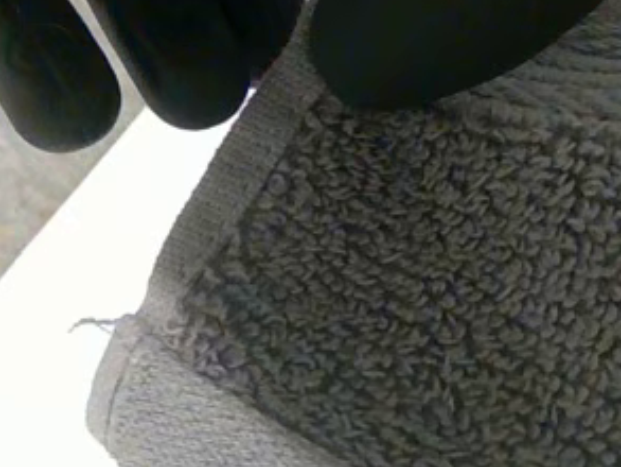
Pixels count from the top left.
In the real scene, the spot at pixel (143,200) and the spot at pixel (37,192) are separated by 4.6in, point to point.
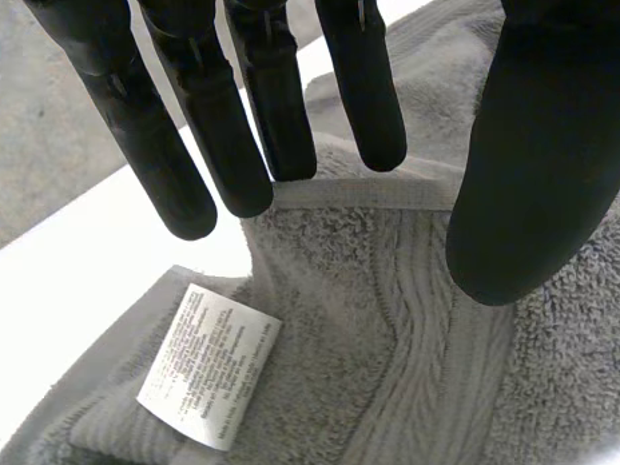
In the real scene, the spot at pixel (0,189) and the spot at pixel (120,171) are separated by 5.2in, point to point.
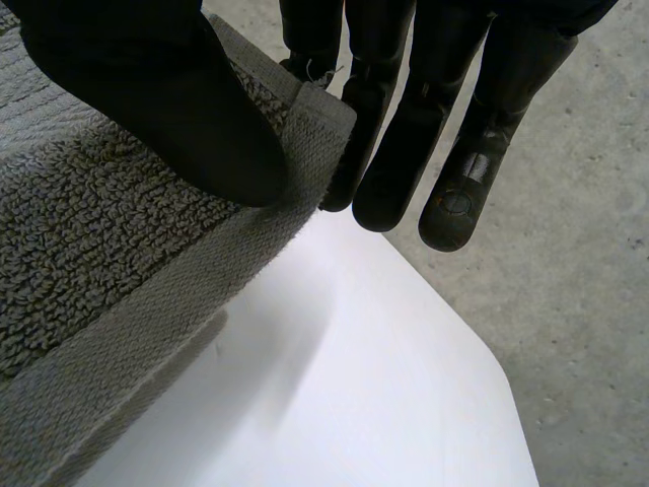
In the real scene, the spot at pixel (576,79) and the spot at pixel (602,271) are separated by 8.7in, point to point.
